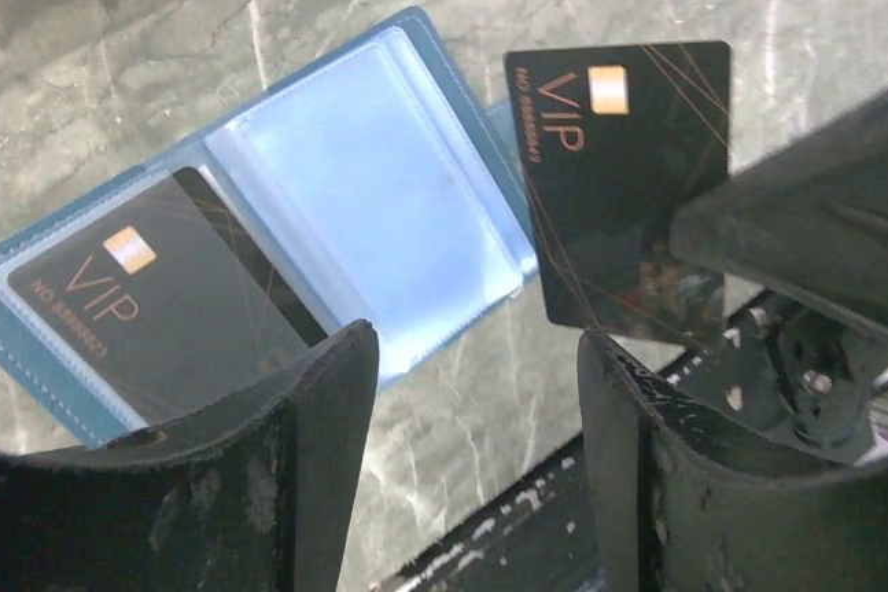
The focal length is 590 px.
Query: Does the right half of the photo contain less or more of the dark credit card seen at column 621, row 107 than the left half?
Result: more
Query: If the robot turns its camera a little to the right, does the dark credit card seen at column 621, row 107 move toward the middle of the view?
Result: yes
